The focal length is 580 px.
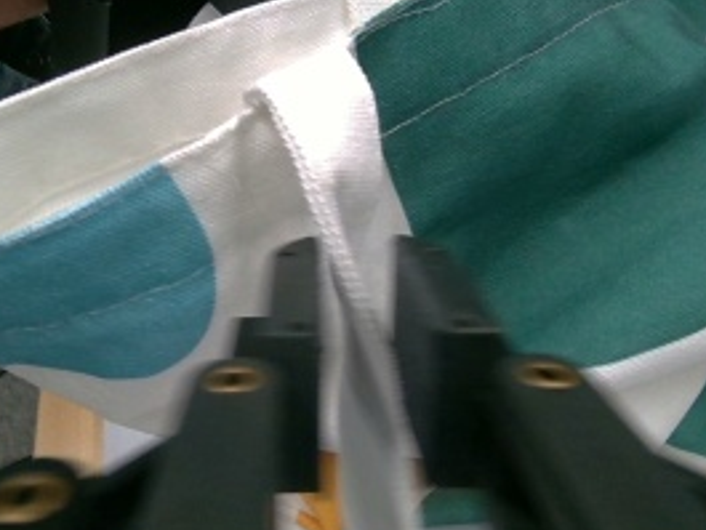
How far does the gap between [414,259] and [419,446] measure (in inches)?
1.16

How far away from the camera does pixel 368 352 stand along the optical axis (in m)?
0.095

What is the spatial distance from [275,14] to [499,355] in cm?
8.3

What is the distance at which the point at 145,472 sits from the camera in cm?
6.3

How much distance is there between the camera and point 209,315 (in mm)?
123

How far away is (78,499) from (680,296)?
0.155 meters

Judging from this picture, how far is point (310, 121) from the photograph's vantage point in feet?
0.310

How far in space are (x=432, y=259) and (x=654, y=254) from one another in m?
0.095

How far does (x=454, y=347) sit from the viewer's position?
77mm

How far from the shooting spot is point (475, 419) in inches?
3.12

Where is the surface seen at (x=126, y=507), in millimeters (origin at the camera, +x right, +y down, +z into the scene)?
(-24, 26, 60)

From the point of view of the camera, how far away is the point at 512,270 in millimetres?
166

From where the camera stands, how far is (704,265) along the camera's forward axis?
160mm

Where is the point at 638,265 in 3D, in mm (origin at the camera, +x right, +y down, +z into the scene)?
(78, 0, 165)

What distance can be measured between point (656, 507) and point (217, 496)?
0.127ft

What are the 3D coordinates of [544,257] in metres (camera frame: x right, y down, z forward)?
(0.054, -0.002, 0.168)

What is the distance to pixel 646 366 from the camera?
0.155 m
